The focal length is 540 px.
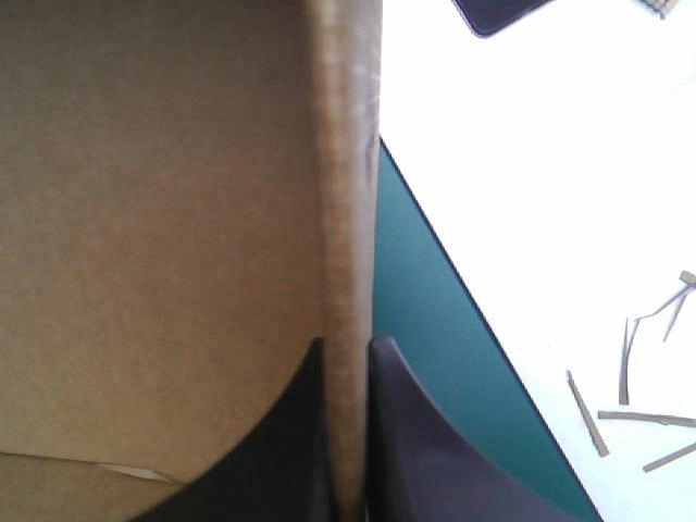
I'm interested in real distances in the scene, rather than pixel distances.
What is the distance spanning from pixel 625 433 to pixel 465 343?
99 mm

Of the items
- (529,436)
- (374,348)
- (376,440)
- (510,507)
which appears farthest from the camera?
(529,436)

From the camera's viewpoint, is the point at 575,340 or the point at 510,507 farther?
the point at 575,340

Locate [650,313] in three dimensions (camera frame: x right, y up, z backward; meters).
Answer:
(0.166, -0.043, -0.295)

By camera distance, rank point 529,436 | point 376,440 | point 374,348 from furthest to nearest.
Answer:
point 529,436 > point 374,348 > point 376,440

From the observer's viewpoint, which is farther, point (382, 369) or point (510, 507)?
point (382, 369)

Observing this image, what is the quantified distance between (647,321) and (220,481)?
0.952 feet

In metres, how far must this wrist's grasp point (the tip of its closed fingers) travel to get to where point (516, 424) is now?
0.202

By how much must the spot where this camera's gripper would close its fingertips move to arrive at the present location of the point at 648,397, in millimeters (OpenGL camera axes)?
(162, -55, -171)

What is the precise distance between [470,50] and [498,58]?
0.64 inches

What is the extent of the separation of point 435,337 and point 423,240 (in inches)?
2.08

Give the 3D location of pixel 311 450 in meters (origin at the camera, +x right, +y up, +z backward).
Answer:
(-0.005, -0.030, -0.076)

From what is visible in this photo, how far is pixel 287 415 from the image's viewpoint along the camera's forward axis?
0.086 meters

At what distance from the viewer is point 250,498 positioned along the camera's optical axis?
0.063 metres

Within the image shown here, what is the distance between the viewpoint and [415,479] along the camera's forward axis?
0.069m

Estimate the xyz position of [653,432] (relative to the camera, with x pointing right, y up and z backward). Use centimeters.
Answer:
(16.5, -10.6, -29.3)

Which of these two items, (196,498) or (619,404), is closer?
(196,498)

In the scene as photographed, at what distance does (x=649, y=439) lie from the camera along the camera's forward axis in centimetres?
29.3

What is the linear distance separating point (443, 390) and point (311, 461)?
0.231m

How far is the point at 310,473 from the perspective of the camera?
0.070 metres

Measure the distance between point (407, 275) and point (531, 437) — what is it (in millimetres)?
109

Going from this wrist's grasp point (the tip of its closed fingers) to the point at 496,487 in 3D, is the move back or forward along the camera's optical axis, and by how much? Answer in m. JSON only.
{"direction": "back", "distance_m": 0.055}

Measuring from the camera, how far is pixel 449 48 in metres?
0.302

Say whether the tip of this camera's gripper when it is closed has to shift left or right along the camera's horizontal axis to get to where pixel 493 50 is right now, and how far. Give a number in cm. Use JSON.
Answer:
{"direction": "right", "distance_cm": 8.1}

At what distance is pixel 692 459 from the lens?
0.292m

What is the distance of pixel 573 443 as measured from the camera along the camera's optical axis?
29.3cm

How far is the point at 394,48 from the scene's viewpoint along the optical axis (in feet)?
0.992
